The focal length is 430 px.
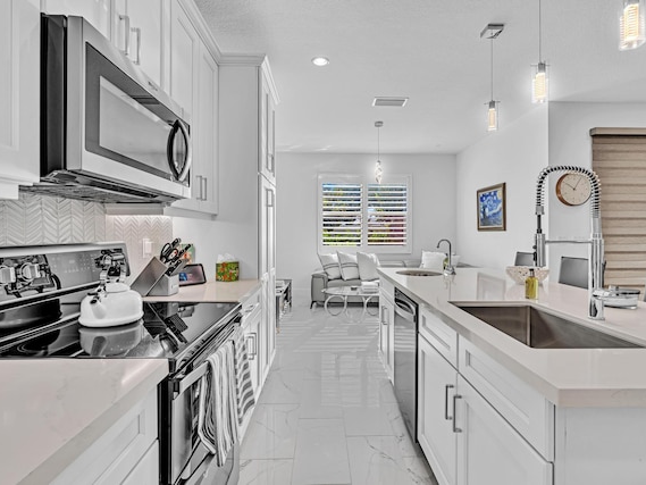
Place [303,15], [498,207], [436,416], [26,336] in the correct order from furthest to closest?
1. [498,207]
2. [303,15]
3. [436,416]
4. [26,336]

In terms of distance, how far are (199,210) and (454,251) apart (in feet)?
19.4

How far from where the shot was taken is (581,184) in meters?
4.69

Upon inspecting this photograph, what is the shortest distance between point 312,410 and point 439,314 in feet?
4.92

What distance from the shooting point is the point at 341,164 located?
7551 millimetres

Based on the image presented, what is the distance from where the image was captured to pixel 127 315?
1538 millimetres

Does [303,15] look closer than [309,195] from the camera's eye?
Yes

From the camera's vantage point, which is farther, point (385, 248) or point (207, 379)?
point (385, 248)

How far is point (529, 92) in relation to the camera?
426 cm

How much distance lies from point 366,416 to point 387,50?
2642 millimetres

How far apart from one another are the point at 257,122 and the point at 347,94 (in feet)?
5.33

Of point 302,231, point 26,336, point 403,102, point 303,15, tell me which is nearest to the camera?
point 26,336

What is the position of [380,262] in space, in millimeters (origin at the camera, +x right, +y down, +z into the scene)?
(997, 351, 7388)

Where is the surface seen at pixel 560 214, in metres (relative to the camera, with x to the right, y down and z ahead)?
(2.62, -0.31, 4.72)

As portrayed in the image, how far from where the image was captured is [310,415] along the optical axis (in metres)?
2.75

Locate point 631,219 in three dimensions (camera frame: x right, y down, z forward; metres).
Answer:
(3.47, -0.26, 4.79)

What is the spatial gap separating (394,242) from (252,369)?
17.3ft

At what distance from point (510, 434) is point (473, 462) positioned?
14.2 inches

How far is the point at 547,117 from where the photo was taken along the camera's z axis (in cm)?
468

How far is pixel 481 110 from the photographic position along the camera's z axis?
491 cm

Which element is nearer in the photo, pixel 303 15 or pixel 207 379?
pixel 207 379

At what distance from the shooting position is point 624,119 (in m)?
4.74

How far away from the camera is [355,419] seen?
105 inches
